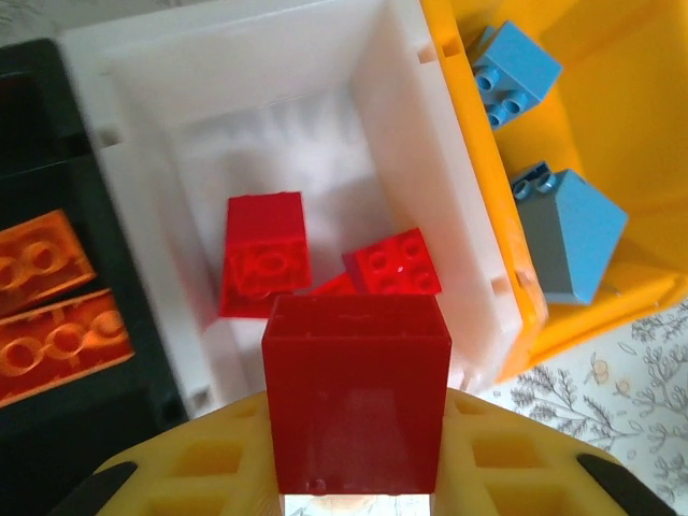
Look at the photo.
**Question:** farther from camera: the yellow bin or the orange brick near (54, 344)?
**Answer:** The yellow bin is farther.

**Question:** For the red lego brick near (357, 364), is its width over 71 mm?
**Answer:** No

